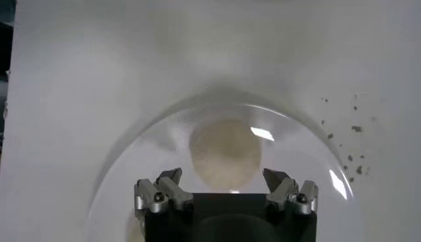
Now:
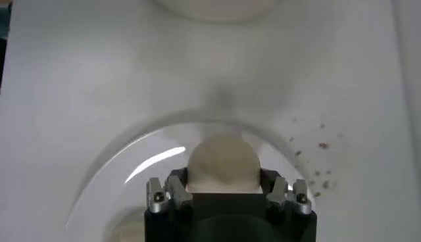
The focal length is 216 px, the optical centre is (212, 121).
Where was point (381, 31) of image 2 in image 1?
out of view
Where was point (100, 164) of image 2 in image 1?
[117, 150]
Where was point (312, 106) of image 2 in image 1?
[344, 87]
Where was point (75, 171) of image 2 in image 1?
[89, 157]
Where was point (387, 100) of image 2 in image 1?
out of view
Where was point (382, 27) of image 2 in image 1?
out of view
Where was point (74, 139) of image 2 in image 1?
[86, 122]
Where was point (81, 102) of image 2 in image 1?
[93, 81]
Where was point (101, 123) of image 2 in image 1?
[117, 105]
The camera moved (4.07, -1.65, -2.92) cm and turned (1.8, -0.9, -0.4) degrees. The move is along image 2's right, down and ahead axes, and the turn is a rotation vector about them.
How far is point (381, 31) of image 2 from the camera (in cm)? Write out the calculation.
Same point in image 1: out of view, so can't triangulate
Depth ≈ 37.7 cm
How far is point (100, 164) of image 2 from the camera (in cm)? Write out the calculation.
Same point in image 1: (117, 150)
Lens distortion: small
Corrected for the turn = (117, 150) rotated by (-1.8, 0.9, 0.4) degrees = (120, 156)
Disparity in x = 120 − 100 = 20 px
Pixels from centre = 120 − 212 = -92 px
Depth = (focal length × move right − pixels from centre × move ahead) / disparity = (216 × 4.07 − (-92) × (-2.92)) / 20 = (879.12 − 268.64) / 20 = 610.48 / 20 = 30.5 cm
